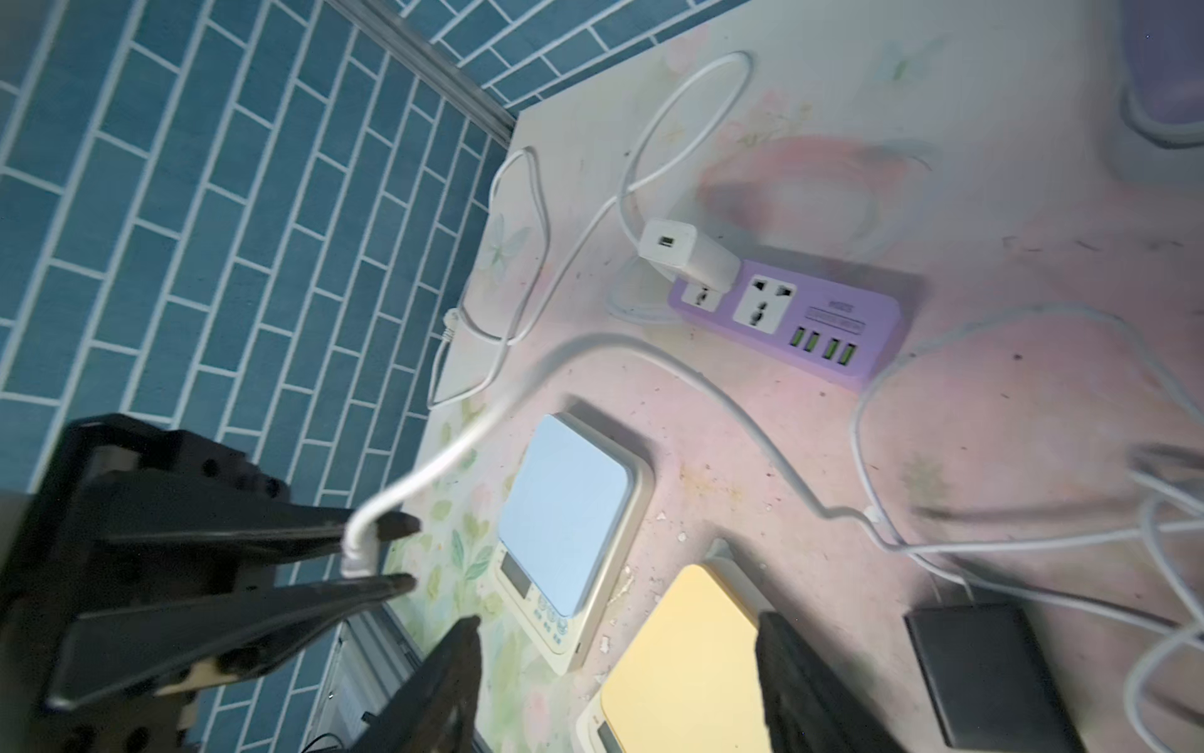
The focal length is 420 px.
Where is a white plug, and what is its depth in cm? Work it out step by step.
Position in the image: (679, 249)
Edges: (642, 236), (739, 270)
Size in the image = sqrt((739 - 642)^2 + (270 - 236)^2) = 103 px
Real size ≈ 7.3 cm
Depth = focal length * real size / size in the image = 420 * 7.3 / 103 = 29.8 cm
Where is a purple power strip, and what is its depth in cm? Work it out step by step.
Position in the image: (829, 327)
Edges: (771, 355), (802, 274)
Size in the image = sqrt((802 - 771)^2 + (355 - 274)^2) = 87 px
Real size ≈ 5.4 cm
Depth = focal length * real size / size in the image = 420 * 5.4 / 87 = 26.1 cm
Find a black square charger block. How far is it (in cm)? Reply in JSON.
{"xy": [997, 701], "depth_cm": 18.2}
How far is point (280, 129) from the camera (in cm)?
50.7
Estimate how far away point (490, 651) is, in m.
0.43
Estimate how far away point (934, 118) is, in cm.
27.5
